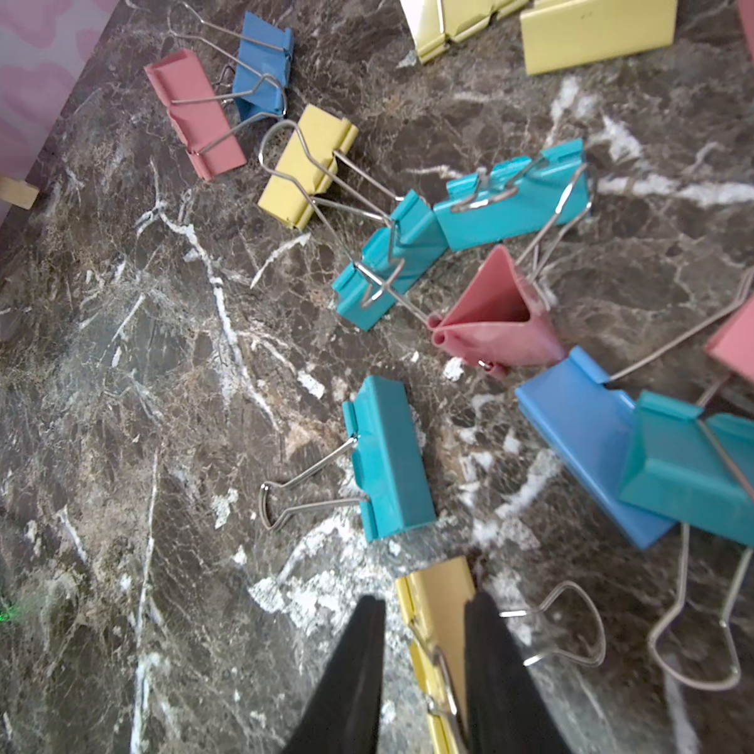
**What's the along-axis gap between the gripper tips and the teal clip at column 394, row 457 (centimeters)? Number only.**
5.4

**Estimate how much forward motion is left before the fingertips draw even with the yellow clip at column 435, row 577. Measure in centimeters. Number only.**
2.7

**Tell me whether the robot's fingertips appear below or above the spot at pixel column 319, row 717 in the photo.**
Above.

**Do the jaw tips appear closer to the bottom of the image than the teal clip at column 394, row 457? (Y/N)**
Y.

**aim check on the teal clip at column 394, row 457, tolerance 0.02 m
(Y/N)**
Y.

